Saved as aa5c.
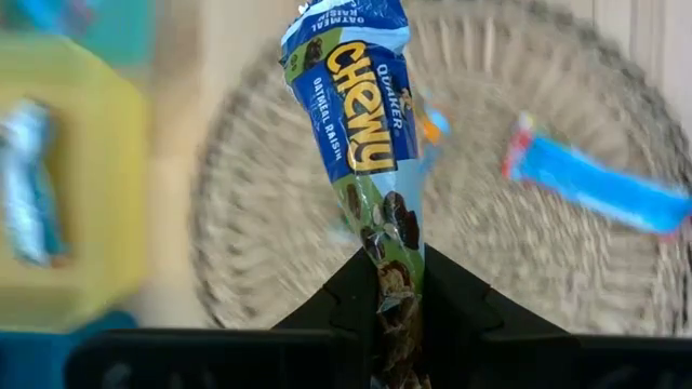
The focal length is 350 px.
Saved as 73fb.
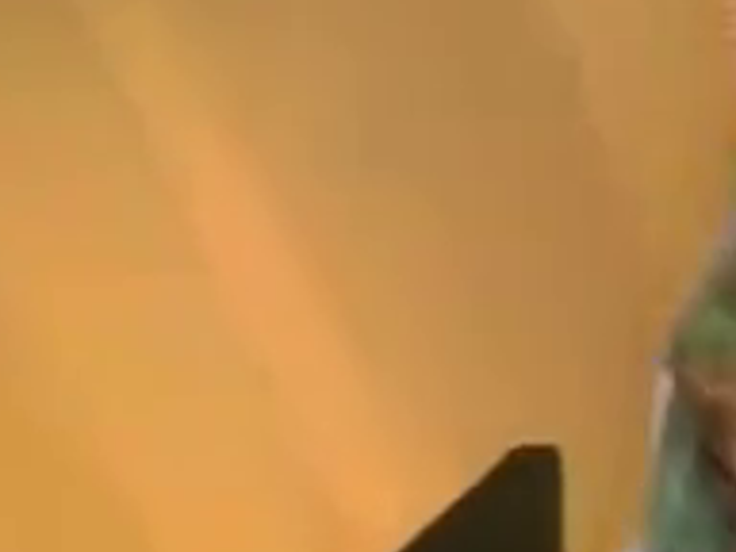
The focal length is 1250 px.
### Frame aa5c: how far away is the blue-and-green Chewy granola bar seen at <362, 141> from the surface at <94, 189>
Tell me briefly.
About 28.7 cm apart.

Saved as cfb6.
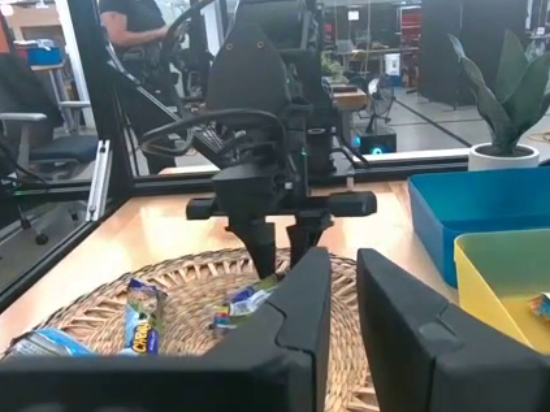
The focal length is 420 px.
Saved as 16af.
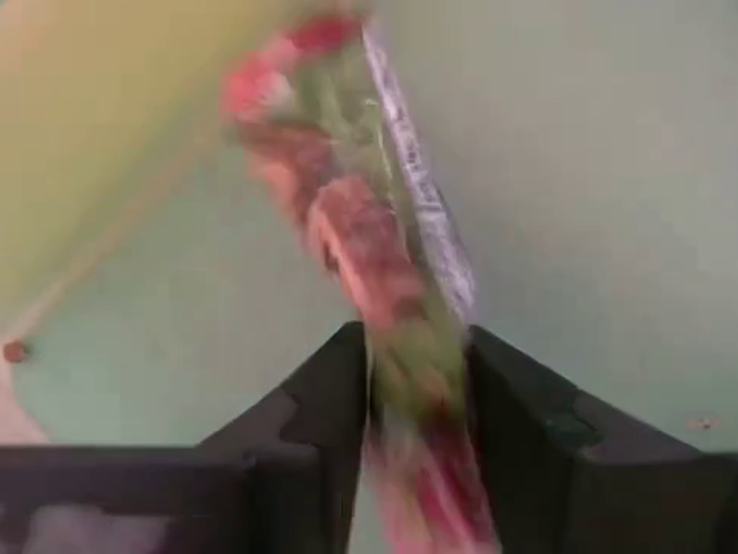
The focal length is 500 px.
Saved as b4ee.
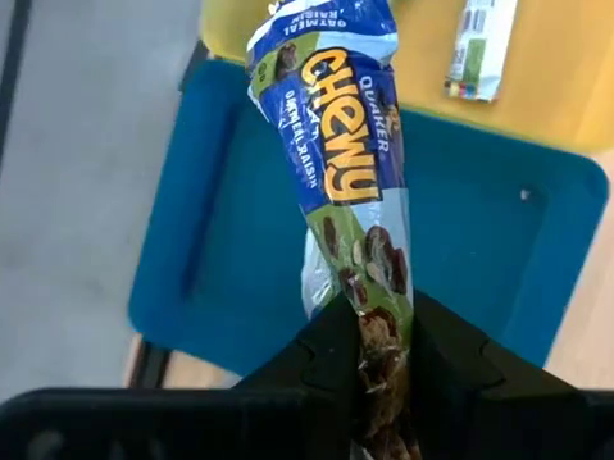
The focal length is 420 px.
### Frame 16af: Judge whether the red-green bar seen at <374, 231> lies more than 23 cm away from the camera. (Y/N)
N

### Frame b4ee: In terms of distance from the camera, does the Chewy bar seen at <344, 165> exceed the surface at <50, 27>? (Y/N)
N

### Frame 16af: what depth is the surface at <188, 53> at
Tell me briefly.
I'd estimate 15.3 cm.

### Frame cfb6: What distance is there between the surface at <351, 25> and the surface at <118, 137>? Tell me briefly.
About 452.1 cm.

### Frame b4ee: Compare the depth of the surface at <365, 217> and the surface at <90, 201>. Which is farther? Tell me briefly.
It's the surface at <90, 201>.

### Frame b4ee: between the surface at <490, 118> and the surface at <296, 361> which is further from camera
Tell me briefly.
the surface at <490, 118>

